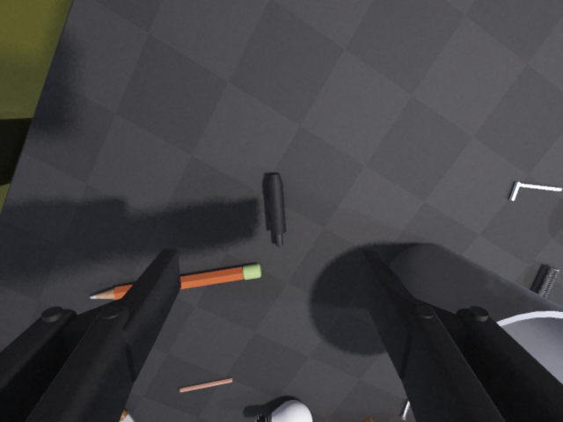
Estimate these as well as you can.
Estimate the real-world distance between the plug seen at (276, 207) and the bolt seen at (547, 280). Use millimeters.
217mm

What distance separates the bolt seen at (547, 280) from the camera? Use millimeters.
242mm

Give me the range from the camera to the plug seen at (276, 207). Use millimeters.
211mm

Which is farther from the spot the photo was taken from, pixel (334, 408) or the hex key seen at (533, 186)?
pixel (334, 408)

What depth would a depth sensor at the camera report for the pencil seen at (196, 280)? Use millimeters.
228mm

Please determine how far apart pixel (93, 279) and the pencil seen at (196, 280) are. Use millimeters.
79mm

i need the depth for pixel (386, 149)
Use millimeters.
213mm

